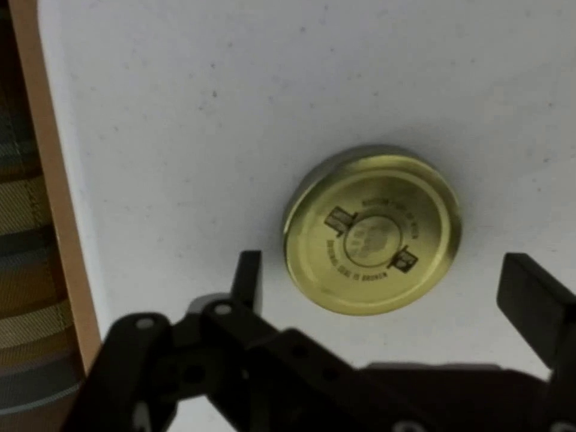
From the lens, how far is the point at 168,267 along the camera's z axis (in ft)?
0.561

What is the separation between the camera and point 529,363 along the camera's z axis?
20.5cm

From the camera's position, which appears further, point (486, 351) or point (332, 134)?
point (486, 351)

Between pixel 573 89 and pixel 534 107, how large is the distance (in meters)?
0.015

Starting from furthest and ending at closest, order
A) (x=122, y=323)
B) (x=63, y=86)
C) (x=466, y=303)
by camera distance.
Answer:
(x=466, y=303), (x=63, y=86), (x=122, y=323)

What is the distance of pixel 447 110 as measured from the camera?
15.4cm

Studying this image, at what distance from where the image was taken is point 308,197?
0.156 meters

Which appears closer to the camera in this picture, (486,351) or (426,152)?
(426,152)

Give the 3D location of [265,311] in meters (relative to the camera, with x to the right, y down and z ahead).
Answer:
(-0.009, 0.039, 0.182)

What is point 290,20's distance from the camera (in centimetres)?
13.9

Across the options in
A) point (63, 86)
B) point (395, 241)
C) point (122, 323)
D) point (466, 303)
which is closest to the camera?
point (122, 323)

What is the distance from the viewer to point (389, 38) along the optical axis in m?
0.143

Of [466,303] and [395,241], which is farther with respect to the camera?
[466,303]

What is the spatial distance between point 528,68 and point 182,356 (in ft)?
0.476

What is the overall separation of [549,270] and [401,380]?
13.0 cm

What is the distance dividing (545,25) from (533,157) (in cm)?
4.6

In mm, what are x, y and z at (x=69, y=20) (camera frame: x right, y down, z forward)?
(-66, -59, 135)

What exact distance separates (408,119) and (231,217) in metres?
0.073

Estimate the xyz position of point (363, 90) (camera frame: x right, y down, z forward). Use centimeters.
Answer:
(2.6, -4.3, 14.9)

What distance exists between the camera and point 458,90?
15.1cm

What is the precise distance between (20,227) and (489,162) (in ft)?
0.731

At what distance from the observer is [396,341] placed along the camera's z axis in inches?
7.59

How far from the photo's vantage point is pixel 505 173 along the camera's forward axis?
0.542 ft
